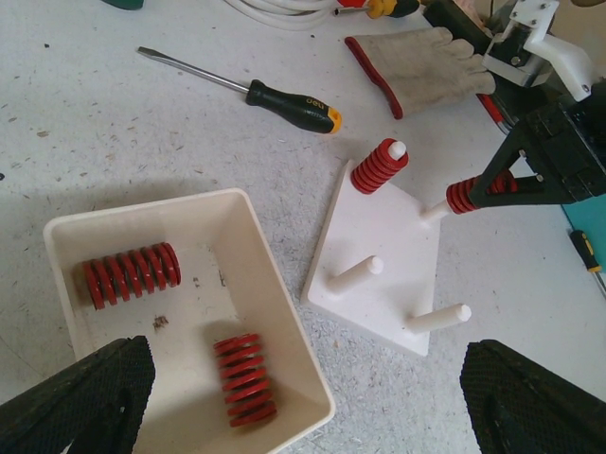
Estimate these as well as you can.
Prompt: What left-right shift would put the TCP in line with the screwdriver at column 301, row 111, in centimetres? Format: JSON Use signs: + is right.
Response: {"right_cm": -1.1}

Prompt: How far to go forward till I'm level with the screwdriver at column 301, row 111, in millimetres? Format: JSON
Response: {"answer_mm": 303}

